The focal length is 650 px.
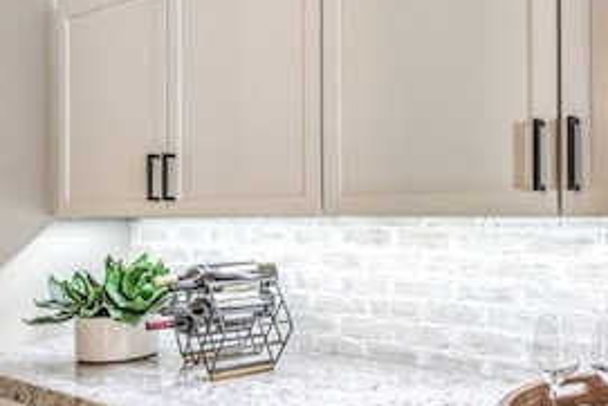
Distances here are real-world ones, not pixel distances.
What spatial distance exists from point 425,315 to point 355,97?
657mm

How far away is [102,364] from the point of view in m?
2.03

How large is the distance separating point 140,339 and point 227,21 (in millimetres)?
974

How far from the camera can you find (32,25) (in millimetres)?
2546

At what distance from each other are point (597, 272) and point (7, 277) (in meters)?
1.93

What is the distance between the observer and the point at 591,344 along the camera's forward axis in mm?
1132

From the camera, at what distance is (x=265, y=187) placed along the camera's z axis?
1.81 metres

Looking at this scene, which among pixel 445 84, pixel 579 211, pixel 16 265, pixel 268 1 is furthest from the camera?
pixel 16 265

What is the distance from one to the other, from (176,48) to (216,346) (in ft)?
2.91

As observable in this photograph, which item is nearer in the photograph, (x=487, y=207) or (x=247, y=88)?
(x=487, y=207)

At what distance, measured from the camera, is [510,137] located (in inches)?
51.5

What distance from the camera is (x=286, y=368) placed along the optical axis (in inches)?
73.5

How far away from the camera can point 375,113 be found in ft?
5.11

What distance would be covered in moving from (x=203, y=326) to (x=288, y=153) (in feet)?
1.72

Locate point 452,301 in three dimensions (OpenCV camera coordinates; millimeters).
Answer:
(421, 279, 1770)

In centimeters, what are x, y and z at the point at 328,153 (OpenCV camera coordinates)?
(7, -12, 166)

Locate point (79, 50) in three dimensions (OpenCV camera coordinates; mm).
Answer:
(-714, -492, 2423)

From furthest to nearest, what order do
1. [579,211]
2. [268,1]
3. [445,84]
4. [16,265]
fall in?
[16,265] > [268,1] > [445,84] > [579,211]

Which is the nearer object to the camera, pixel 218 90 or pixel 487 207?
pixel 487 207

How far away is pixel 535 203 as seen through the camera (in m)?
1.26

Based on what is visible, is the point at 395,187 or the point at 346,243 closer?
the point at 395,187

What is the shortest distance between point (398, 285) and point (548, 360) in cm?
80

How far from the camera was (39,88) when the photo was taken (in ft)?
8.35
